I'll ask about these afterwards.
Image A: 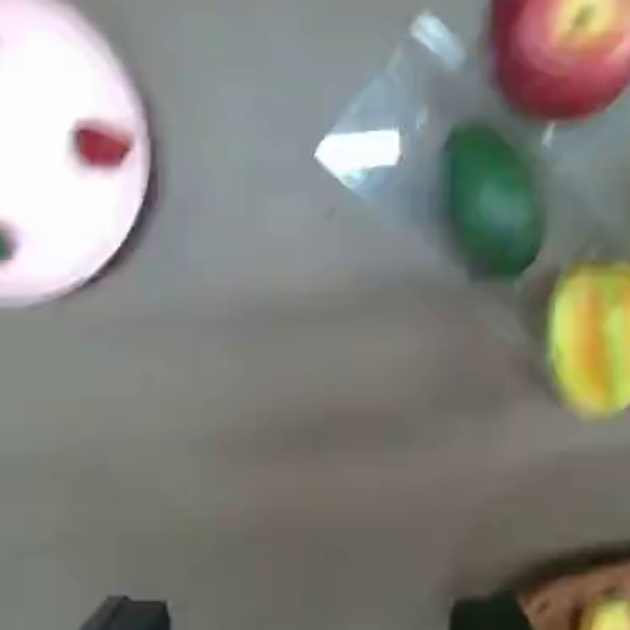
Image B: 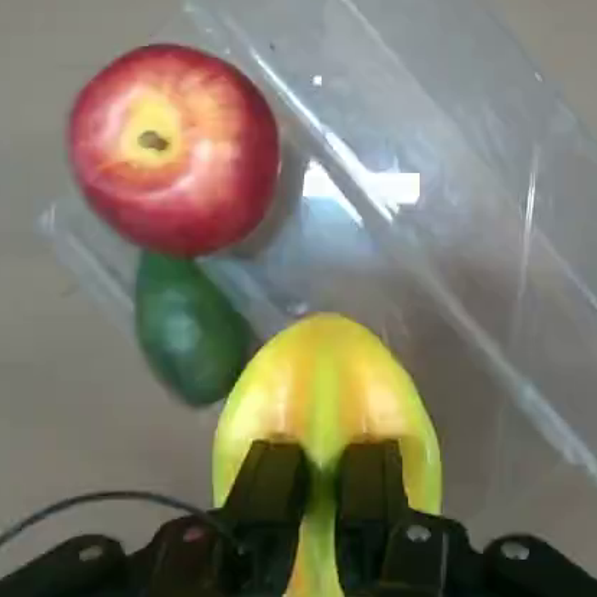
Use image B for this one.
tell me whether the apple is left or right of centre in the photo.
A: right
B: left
B
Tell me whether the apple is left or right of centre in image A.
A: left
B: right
B
